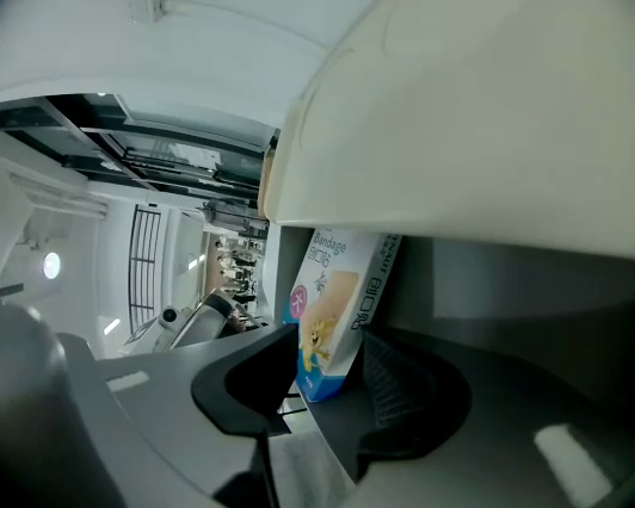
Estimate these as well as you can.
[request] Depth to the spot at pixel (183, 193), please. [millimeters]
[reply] 3007 mm.
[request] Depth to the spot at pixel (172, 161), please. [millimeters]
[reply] 1640 mm.
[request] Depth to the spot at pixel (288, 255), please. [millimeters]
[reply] 169 mm.
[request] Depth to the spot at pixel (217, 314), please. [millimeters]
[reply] 135 mm.
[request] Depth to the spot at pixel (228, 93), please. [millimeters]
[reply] 421 mm.
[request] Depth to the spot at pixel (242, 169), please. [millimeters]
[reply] 1869 mm.
